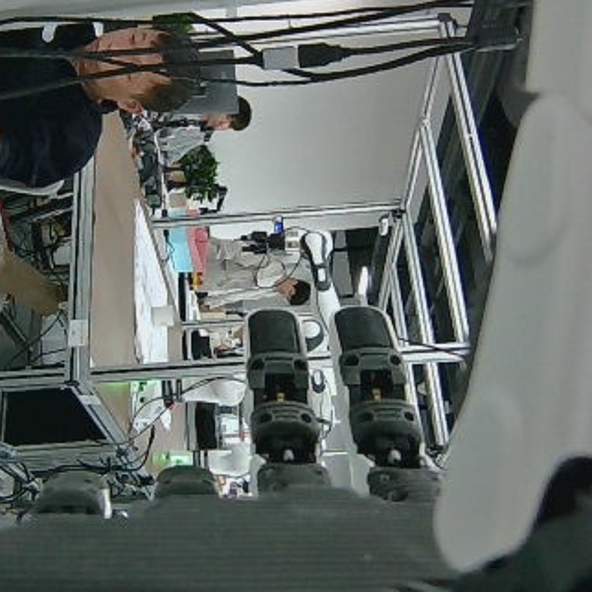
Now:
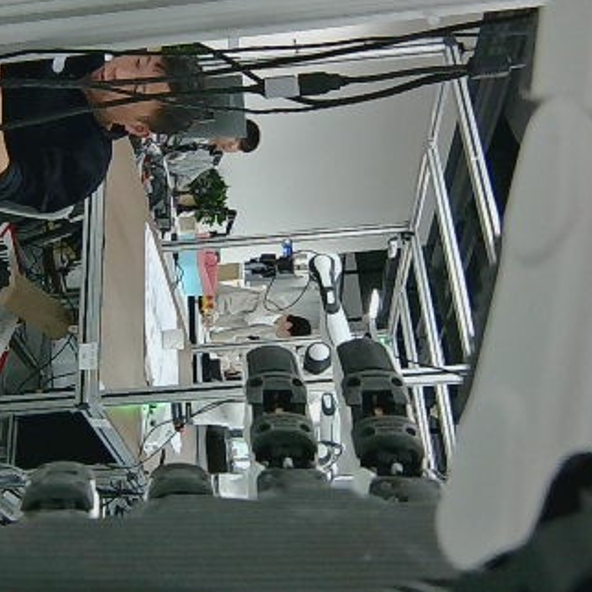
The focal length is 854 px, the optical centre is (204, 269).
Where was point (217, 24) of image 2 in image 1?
out of view
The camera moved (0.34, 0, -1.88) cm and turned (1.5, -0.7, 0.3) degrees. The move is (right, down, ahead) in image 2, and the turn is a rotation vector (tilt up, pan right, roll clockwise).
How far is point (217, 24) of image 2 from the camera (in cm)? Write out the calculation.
In image 1: out of view, so can't triangulate
Depth by eye ≈ 61.0 cm
